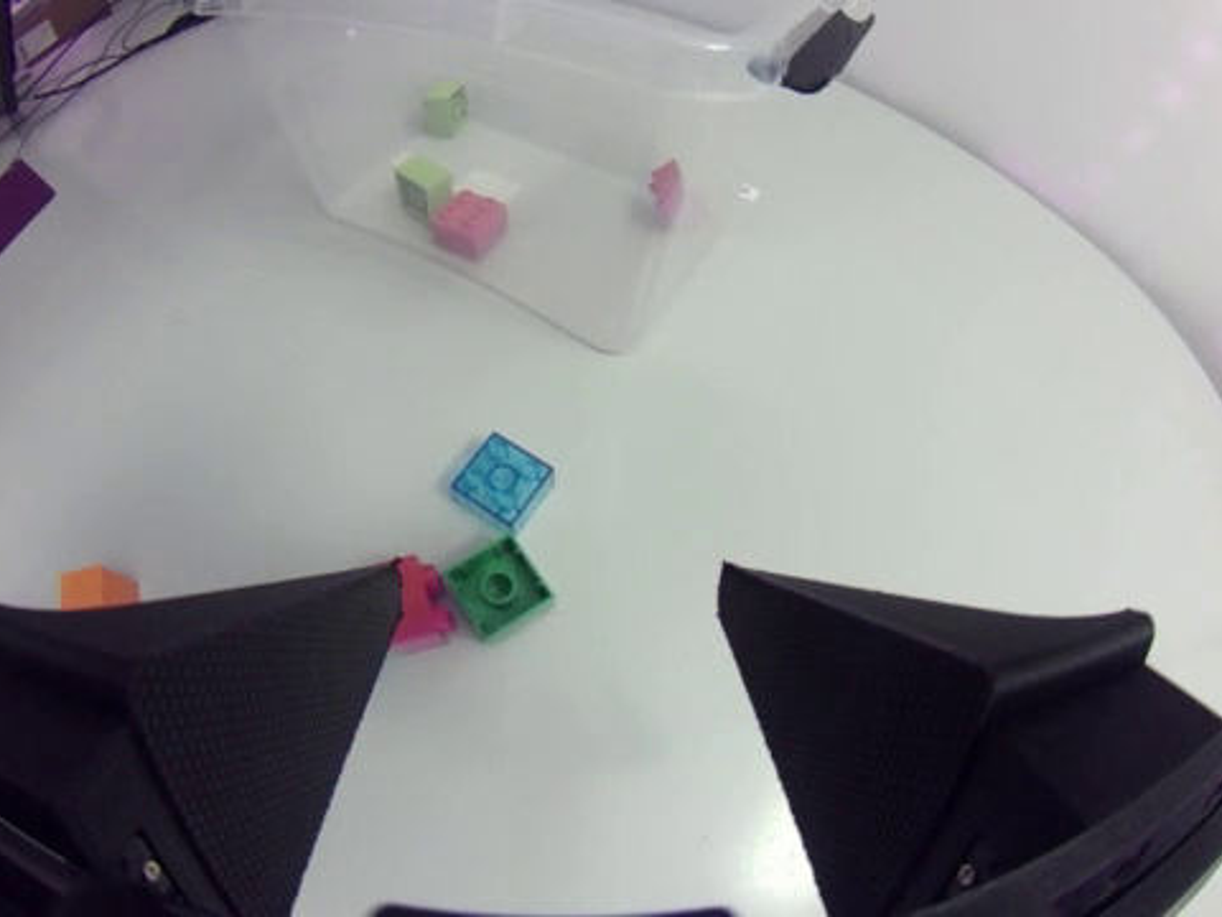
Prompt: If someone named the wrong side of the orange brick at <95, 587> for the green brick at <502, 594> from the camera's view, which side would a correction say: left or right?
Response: Right

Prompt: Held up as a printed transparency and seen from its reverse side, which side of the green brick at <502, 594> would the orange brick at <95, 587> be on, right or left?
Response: Right

